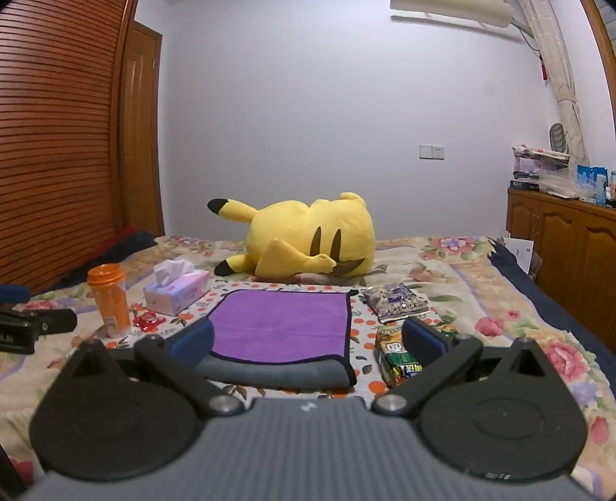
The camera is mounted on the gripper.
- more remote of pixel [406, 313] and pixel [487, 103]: pixel [487, 103]
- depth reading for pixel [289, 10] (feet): 5
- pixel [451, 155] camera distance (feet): 5
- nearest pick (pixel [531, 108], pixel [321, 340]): pixel [321, 340]
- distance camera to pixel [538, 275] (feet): 4
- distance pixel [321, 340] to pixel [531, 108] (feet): 7
